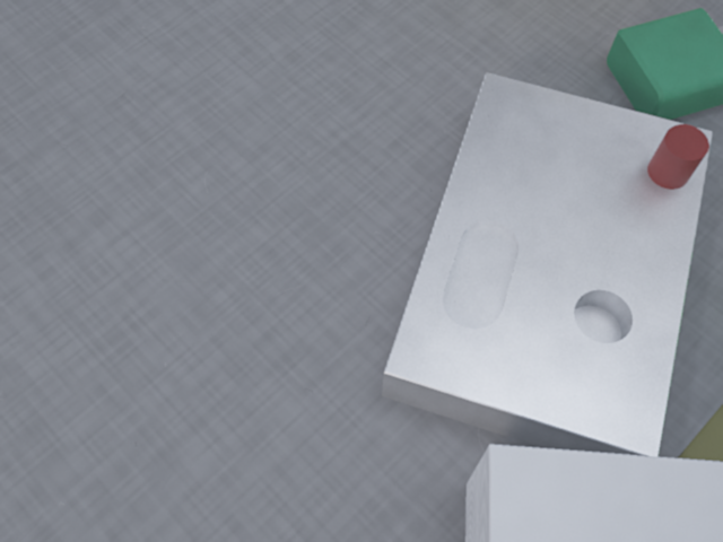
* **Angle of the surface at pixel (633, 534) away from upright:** 90°
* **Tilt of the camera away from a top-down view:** 27°
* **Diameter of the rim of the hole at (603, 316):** 23 millimeters
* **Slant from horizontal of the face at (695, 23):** 0°
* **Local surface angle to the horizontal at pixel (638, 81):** 90°
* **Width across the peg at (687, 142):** 18 millimeters
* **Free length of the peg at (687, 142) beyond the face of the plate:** 22 millimeters
